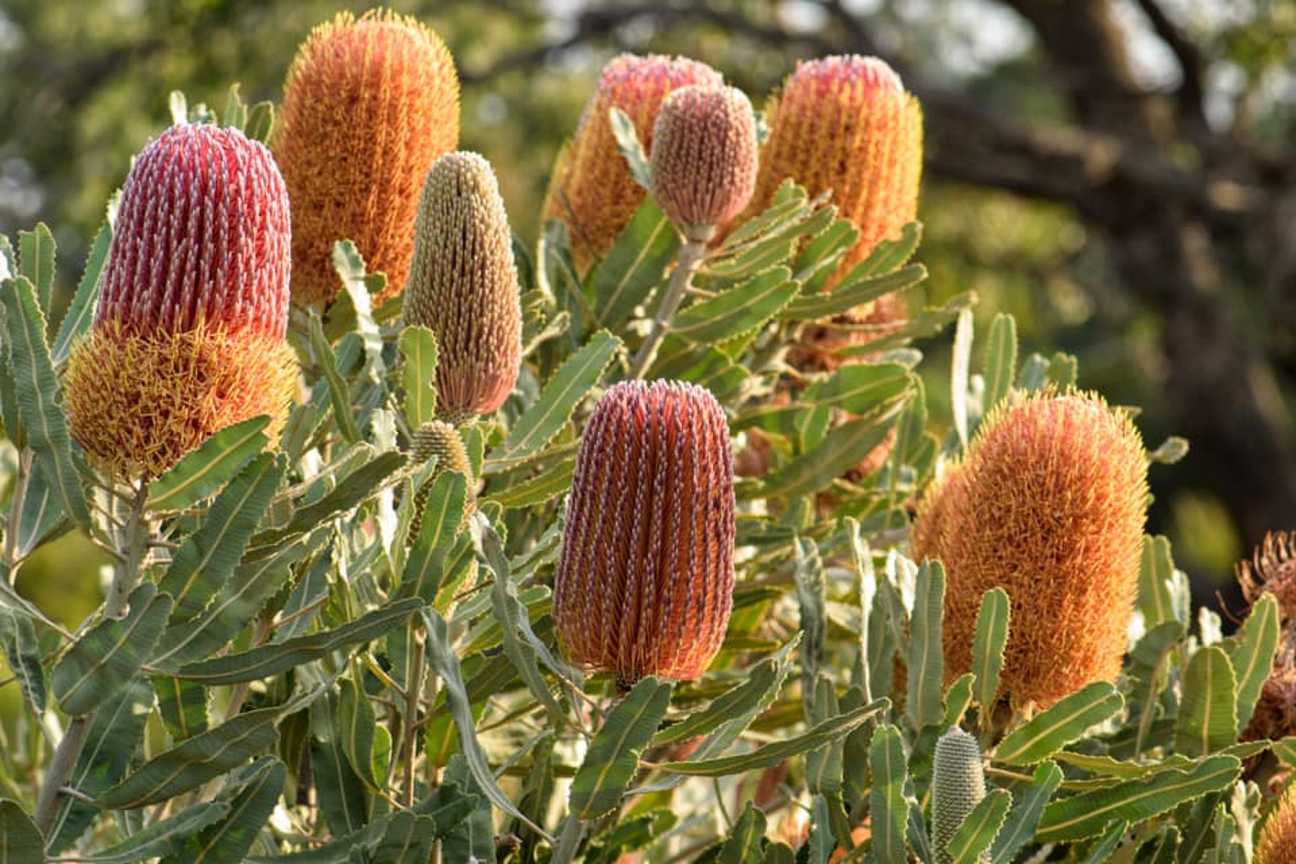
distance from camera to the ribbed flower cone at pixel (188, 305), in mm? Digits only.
854
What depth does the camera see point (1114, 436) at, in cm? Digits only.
101.0
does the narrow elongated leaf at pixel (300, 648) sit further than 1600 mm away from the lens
no
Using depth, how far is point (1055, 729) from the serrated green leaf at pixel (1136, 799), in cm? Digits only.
4.0
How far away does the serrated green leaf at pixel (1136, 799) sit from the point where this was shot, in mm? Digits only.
957
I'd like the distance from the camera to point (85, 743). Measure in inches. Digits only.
35.0
